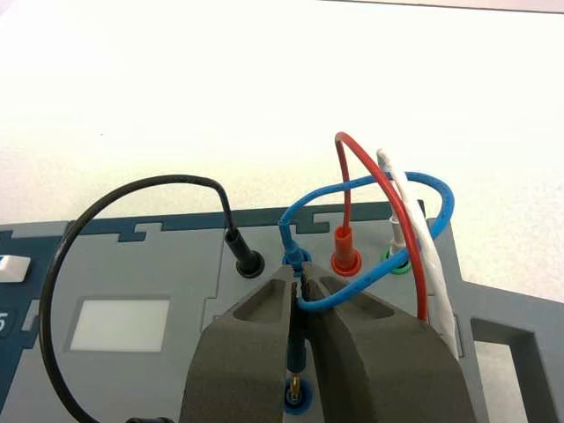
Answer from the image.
Query: Report the depth value at the point at 456,75. Report lengths in centimeters. No need to be exact. Write numbers in words.
Result: Thirty-three centimetres
Query: What's the depth to the point at 508,337, in centimeters? No need to be exact. Write numbers in words.
Result: Sixteen centimetres
Query: What's the camera depth reading for the point at 452,248, in centimeters? No need to be exact. Write numbers in words.
Result: Seventeen centimetres
